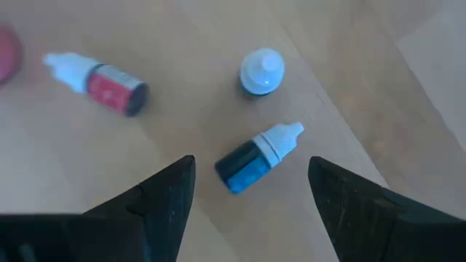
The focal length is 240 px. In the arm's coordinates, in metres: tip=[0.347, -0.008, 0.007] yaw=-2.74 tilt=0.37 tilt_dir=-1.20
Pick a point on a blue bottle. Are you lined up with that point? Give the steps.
Blue bottle: at (256, 156)
Spot straight below the gripper: (254, 168)
Gap right in the picture ≈ 0.001 m
Gap up in the picture ≈ 0.006 m
Picture right, in the arm's axes = (cos(yaw), sin(yaw)) = (cos(-2.74), sin(-2.74)) = (-0.920, -0.391)
Picture up, in the arm's axes = (-sin(yaw), cos(yaw)) = (0.391, -0.920)
Move = gap right · picture right + gap up · picture up = 0.001 · (-0.920, -0.391) + 0.006 · (0.391, -0.920) = (0.001, -0.006) m
Goal = tip + move = (0.347, -0.008) + (0.001, -0.006) = (0.348, -0.014) m
Length of the move = √(0.001² + (-0.006)²) = 0.006 m
Lined up (within 0.02 m)? 0.006 < 0.02, so yes
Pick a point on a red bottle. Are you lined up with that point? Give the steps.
Red bottle: at (98, 76)
Spot straight below the gripper: (254, 168)
Gap right in the picture ≈ -0.074 m
Gap up in the picture ≈ 0.043 m
Picture right, in the arm's axes = (cos(yaw), sin(yaw)) = (cos(-2.74), sin(-2.74)) = (-0.920, -0.391)
Picture up, in the arm's axes = (-sin(yaw), cos(yaw)) = (0.391, -0.920)
Move = gap right · picture right + gap up · picture up = -0.074 · (-0.920, -0.391) + 0.043 · (0.391, -0.920) = (0.085, -0.011) m
Goal = tip + move = (0.347, -0.008) + (0.085, -0.011) = (0.432, -0.019) m
Length of the move = √(0.085² + (-0.011)²) = 0.086 m
Lined up (within 0.02 m)? 0.086 ≥ 0.02, so no
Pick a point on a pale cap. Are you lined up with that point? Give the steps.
Pale cap: at (260, 71)
Spot straight below the gripper: (254, 168)
Gap right in the picture ≈ 0.001 m
Gap up in the picture ≈ 0.045 m
Picture right, in the arm's axes = (cos(yaw), sin(yaw)) = (cos(-2.74), sin(-2.74)) = (-0.920, -0.391)
Picture up, in the arm's axes = (-sin(yaw), cos(yaw)) = (0.391, -0.920)
Move = gap right · picture right + gap up · picture up = 0.001 · (-0.920, -0.391) + 0.045 · (0.391, -0.920) = (0.017, -0.042) m
Goal = tip + move = (0.347, -0.008) + (0.017, -0.042) = (0.364, -0.050) m
Length of the move = √(0.017² + (-0.042)²) = 0.045 m
Lined up (within 0.02 m)? 0.045 ≥ 0.02, so no
